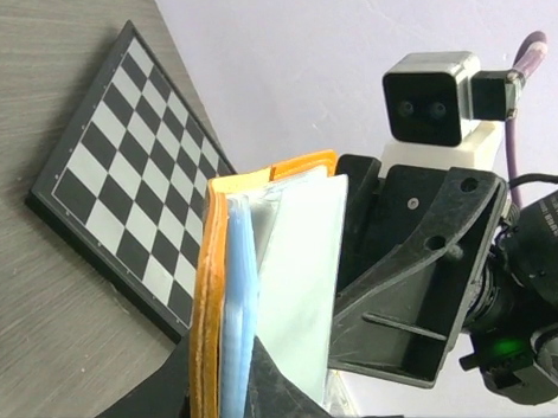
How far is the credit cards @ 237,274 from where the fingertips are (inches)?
Approx. 2 in
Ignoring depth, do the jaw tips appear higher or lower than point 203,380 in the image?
Higher
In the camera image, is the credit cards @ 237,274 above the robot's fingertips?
Yes
